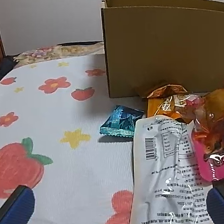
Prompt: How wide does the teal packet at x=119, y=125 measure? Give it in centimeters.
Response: roughly 3.1 centimeters

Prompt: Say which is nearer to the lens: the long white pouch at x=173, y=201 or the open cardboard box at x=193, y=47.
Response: the long white pouch

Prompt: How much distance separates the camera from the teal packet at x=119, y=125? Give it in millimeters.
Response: roughly 216 millimeters

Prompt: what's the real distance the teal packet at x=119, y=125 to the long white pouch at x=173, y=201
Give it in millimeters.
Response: roughly 103 millimeters

